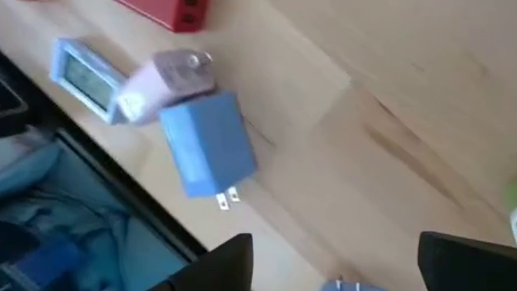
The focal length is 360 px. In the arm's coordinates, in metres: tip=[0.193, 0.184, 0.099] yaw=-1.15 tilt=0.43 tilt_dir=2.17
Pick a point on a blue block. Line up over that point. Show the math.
Blue block: at (202, 123)
Where the gripper would land: (407, 143)
Error right in the picture ≈ -0.107 m
Error up in the picture ≈ 0.011 m
Picture right, in the arm's axes = (cos(yaw), sin(yaw)) = (cos(-1.15), sin(-1.15)) = (0.408, -0.913)
Picture up, in the arm's axes = (-sin(yaw), cos(yaw)) = (0.913, 0.408)
Move = error right × picture right + error up × picture up = -0.107 × (0.408, -0.913) + 0.011 × (0.913, 0.408) = (-0.034, 0.102) m
Goal = tip + move = (0.193, 0.184) + (-0.034, 0.102) = (0.159, 0.286) m
Length of the move = √((-0.034)² + 0.102²) = 0.108 m
Lined up to begin with (within 0.02 m)? 0.108 ≥ 0.02, so no
